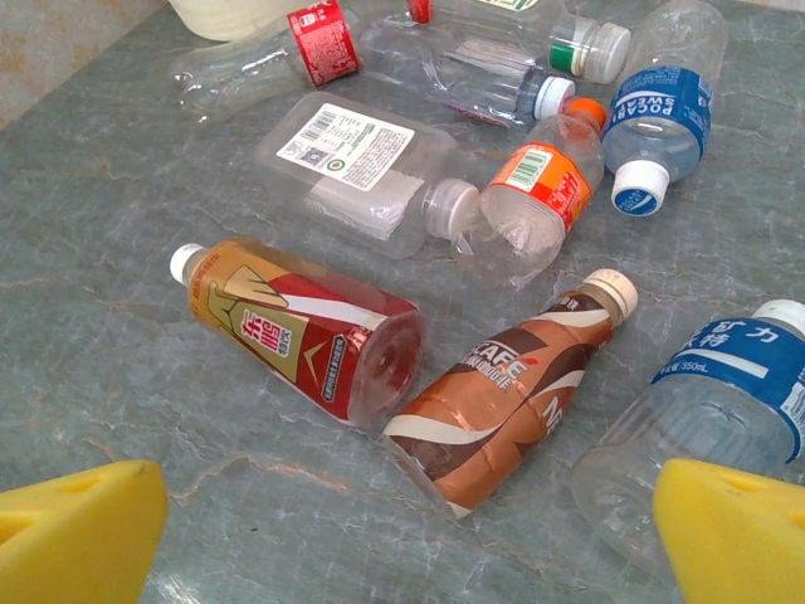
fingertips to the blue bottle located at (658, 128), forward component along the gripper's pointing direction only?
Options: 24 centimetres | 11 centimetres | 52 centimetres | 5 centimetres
24 centimetres
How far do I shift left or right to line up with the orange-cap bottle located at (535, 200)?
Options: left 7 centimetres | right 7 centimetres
right 7 centimetres
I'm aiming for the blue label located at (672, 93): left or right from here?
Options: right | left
right
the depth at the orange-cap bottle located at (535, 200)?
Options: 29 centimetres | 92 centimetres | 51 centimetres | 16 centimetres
29 centimetres
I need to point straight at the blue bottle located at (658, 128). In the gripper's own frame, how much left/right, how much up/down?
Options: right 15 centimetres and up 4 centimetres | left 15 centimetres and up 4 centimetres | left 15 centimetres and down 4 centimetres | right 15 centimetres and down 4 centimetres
right 15 centimetres and up 4 centimetres
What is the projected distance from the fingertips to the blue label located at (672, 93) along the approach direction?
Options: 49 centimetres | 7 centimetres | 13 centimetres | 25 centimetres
25 centimetres
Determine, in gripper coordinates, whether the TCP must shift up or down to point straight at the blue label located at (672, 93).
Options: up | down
up
